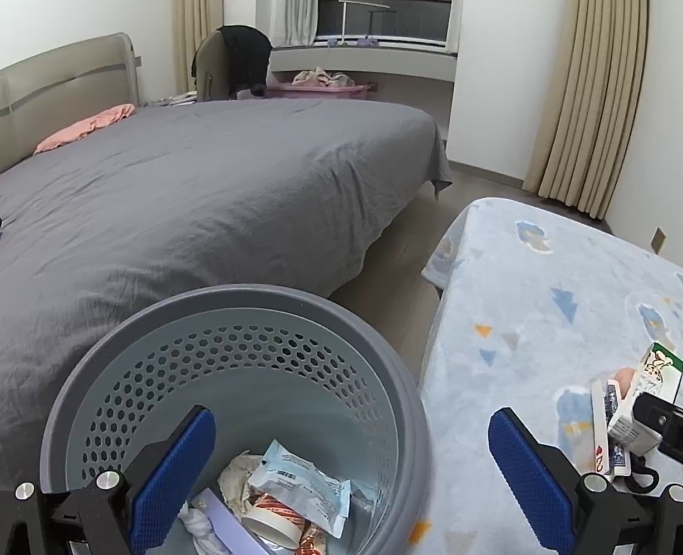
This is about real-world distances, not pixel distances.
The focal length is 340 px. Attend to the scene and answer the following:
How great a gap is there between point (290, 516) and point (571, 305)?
0.372m

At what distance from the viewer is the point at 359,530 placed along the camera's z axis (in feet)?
0.959

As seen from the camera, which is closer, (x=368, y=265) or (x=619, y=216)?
(x=368, y=265)

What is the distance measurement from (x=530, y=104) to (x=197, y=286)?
198.5cm

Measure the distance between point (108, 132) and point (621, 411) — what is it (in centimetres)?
171.2

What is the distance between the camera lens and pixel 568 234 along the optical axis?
1.435 feet

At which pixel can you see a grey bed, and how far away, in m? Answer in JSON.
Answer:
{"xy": [186, 209], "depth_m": 0.401}

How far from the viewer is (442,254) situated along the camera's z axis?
58.4cm

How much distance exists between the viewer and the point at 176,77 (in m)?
2.271

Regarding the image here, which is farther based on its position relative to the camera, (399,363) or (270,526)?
(270,526)

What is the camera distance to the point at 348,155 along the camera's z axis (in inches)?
25.78

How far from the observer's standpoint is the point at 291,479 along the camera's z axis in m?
0.293

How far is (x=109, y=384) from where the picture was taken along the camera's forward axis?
227mm

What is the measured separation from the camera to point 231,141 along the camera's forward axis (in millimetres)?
675

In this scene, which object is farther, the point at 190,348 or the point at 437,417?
the point at 190,348

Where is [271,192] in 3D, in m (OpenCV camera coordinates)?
(-0.102, -0.126, 0.486)

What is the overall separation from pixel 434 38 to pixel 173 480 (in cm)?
297.9

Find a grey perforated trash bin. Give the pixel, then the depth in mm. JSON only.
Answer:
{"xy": [397, 387], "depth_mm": 196}

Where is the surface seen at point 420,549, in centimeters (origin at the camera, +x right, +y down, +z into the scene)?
(4.1, 14.0, 13.3)
